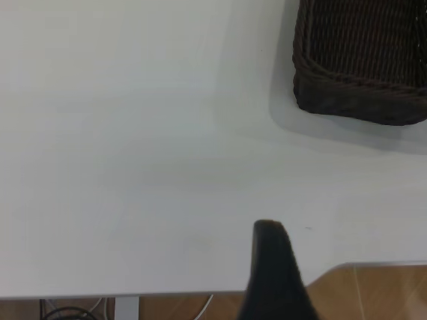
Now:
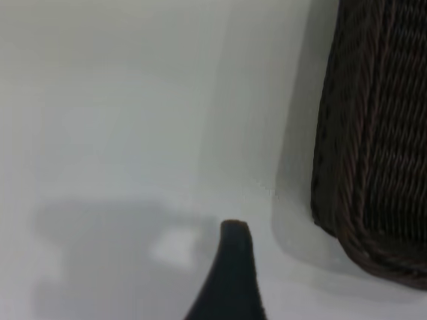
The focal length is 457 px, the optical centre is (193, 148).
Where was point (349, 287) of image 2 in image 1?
[329, 149]
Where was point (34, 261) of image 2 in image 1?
[109, 138]
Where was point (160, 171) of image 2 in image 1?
[189, 84]
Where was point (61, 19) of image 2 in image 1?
[123, 4]
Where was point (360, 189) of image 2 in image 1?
[306, 40]
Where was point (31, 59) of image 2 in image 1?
[106, 27]
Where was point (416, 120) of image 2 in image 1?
[365, 38]
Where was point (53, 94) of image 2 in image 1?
[119, 44]
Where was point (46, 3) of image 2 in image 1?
out of view
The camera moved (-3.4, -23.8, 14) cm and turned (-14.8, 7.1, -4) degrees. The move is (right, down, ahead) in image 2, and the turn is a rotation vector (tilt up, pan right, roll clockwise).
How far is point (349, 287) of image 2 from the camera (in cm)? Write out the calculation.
In image 1: (329, 149)
Lens distortion: small
With the camera's turn undone = (329, 149) rotated by (14.8, -7.1, 4) degrees = (276, 38)
Disparity in y = 38 - 287 = -249 px
Pixels from centre = 38 - 148 = -110 px
Depth = (focal length × move down - pixels from centre × move ahead) / disparity = (457 × (-23.8) - (-110) × 14) / (-249) = (-10876.6 - (-1540)) / (-249) = -9336.6 / (-249) = 37.5 cm
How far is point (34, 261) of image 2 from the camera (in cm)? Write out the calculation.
In image 1: (109, 138)
Lens distortion: small
With the camera's turn undone = (109, 138) rotated by (14.8, -7.1, 4) degrees = (49, 6)
Disparity in y = 6 - 261 = -255 px
Pixels from centre = 6 - 148 = -142 px
Depth = (focal length × move down - pixels from centre × move ahead) / disparity = (457 × (-23.8) - (-142) × 14) / (-255) = (-10876.6 - (-1988)) / (-255) = -8888.6 / (-255) = 34.9 cm
